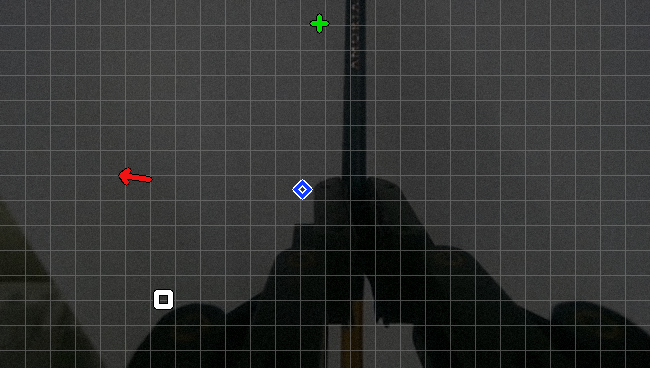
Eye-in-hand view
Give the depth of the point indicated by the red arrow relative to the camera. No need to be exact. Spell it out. nineteen centimetres
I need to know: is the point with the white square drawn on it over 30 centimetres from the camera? no
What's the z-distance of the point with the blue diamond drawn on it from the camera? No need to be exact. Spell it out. twenty centimetres
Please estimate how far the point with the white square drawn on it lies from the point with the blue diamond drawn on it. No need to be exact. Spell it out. ten centimetres
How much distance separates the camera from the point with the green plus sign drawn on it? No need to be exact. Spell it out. nineteen centimetres
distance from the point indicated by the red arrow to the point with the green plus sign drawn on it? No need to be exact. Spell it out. fourteen centimetres
